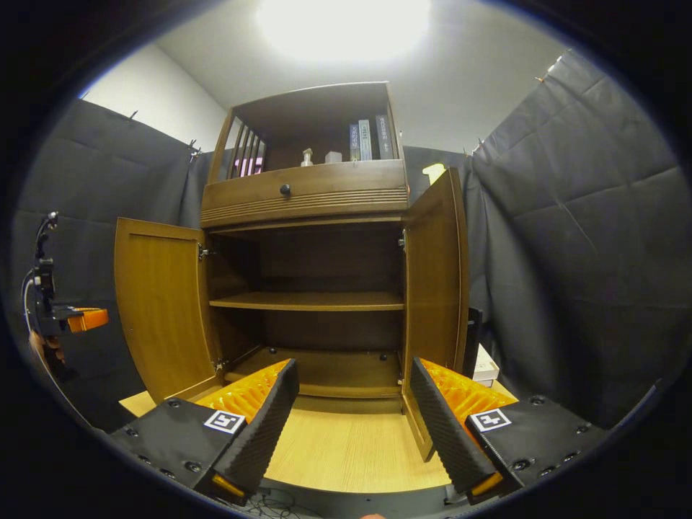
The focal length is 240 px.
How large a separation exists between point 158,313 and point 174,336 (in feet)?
0.267

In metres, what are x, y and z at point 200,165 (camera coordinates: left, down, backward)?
(0.909, -0.668, -1.126)

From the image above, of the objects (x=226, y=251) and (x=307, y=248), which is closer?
(x=226, y=251)

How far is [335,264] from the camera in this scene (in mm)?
831

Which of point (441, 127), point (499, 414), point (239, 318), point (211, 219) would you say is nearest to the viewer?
point (499, 414)

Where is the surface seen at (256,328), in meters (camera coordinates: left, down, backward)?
(0.340, 0.291, -0.790)

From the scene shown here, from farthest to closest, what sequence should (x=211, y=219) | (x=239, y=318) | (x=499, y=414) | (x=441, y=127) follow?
(x=441, y=127) > (x=239, y=318) > (x=211, y=219) > (x=499, y=414)

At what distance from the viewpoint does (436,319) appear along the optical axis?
284 millimetres

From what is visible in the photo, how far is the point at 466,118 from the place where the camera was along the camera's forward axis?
49.87 inches

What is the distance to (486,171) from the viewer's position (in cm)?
106.3

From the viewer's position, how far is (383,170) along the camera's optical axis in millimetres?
500

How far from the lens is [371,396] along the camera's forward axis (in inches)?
19.79

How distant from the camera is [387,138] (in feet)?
2.001

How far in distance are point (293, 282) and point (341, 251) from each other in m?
0.226

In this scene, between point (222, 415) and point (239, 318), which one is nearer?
point (222, 415)

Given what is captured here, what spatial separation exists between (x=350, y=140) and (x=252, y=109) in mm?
429

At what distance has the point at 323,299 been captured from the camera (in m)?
0.587

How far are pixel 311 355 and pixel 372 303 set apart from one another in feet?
1.388

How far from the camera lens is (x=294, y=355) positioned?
0.763 metres

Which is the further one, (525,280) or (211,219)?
(525,280)

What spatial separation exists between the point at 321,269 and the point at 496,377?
72.4 centimetres

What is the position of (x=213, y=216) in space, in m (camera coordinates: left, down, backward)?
(0.359, -0.133, -0.542)

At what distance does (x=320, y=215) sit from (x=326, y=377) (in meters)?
0.512
